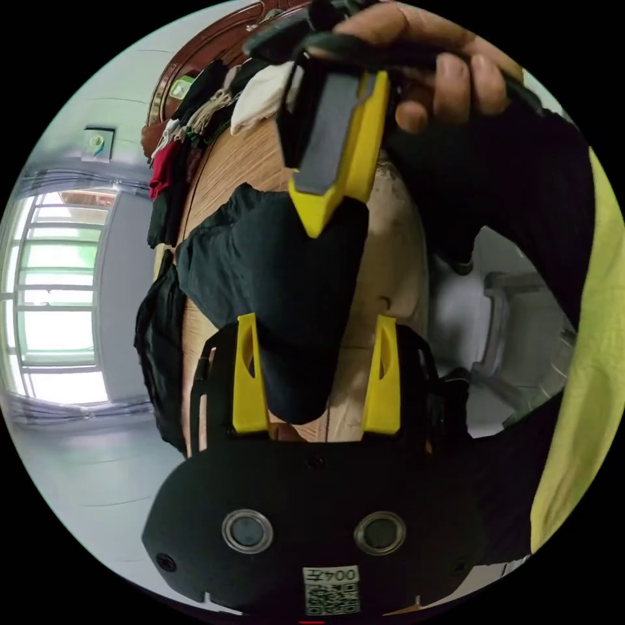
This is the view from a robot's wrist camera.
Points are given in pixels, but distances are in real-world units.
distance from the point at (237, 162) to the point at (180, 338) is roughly 710 mm
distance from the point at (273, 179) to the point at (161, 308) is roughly 725 mm
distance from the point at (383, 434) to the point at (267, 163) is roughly 538 mm
